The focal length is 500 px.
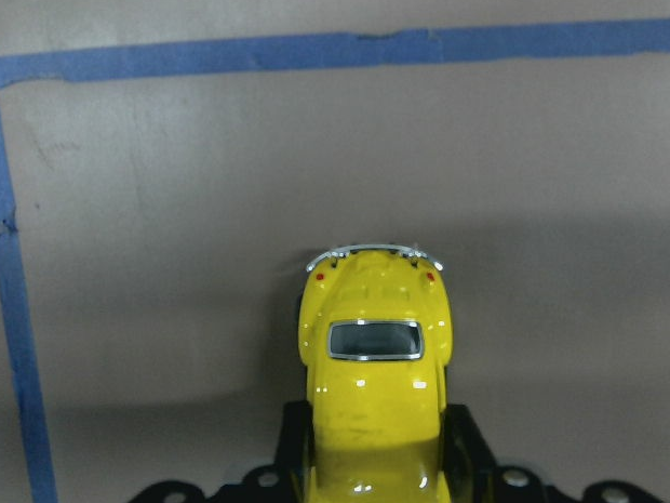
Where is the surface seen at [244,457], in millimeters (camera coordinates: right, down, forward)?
(-33, 76, 184)

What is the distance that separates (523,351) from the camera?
17.0cm

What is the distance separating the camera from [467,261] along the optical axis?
0.166 meters

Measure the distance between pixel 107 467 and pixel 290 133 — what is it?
142mm

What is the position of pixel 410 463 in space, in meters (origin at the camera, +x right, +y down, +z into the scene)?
(0.019, 0.055, 0.129)

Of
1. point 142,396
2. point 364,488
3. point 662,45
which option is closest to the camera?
point 364,488

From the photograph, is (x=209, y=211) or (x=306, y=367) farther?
(x=209, y=211)

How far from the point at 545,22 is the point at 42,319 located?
196 mm

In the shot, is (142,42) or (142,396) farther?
(142,396)

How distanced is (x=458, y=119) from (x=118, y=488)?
183 millimetres

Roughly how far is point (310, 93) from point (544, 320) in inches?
4.24

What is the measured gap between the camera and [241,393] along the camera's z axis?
0.590 ft

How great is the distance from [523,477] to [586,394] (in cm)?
7.4

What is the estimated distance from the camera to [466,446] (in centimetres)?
12.2

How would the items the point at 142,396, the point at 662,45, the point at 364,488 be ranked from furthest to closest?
the point at 142,396, the point at 662,45, the point at 364,488

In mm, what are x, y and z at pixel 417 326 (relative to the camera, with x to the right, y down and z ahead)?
(23, 21, 139)

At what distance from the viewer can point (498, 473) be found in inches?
4.49

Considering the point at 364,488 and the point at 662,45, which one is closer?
the point at 364,488

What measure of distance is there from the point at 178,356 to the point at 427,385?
3.64 inches

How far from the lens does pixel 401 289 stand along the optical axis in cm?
14.6

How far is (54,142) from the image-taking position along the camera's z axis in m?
0.169

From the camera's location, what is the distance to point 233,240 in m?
0.171

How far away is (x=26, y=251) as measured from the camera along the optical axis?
177mm
